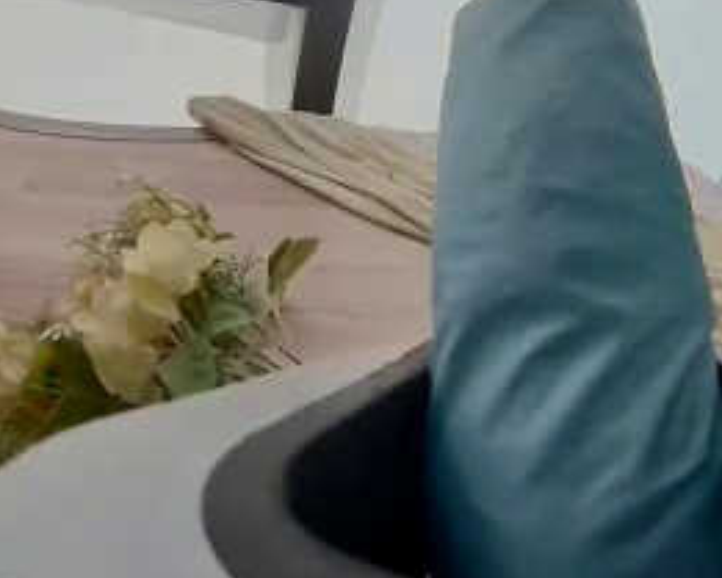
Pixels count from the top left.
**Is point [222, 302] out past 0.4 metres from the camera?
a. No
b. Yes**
a.

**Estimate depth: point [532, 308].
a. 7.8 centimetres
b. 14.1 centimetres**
a.

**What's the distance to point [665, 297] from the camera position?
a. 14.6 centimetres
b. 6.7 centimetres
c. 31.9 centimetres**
b.

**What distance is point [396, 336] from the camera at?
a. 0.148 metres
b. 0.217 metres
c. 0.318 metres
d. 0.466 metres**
c.

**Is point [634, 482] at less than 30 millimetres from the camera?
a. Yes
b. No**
b.

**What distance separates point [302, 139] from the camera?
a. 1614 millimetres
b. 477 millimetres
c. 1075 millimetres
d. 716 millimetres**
b.

